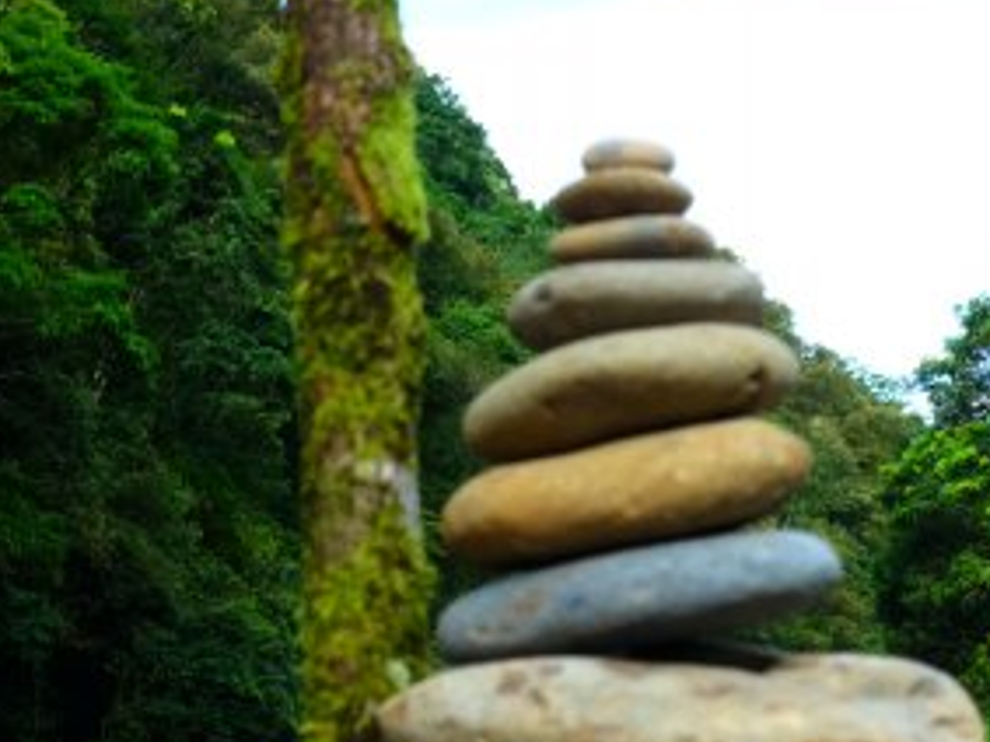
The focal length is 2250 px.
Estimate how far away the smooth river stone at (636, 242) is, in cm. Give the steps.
Edge pixels: (548, 244), (712, 237)
Real span ≈ 17.5 cm
Span in the image = √((712 − 548)² + (244 − 237)²) = 164 px
Depth = focal length × real span / span in the image = 2250 × 17.5 / 164 = 240.1 cm
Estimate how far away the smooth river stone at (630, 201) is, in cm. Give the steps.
Edge pixels: (549, 213), (693, 199)
Real span ≈ 15.5 cm
Span in the image = √((693 − 549)² + (213 − 199)²) = 145 px
Depth = focal length × real span / span in the image = 2250 × 15.5 / 145 = 240.5 cm
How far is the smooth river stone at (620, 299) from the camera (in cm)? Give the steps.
Edge pixels: (506, 313), (760, 281)
Real span ≈ 26.7 cm
Span in the image = √((760 − 506)² + (313 − 281)²) = 256 px
Depth = focal length × real span / span in the image = 2250 × 26.7 / 256 = 234.7 cm
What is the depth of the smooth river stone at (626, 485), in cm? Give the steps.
Edge pixels: (440, 534), (809, 459)
Real span ≈ 38.5 cm
Span in the image = √((809 − 440)² + (534 − 459)²) = 377 px
Depth = focal length × real span / span in the image = 2250 × 38.5 / 377 = 229.8 cm
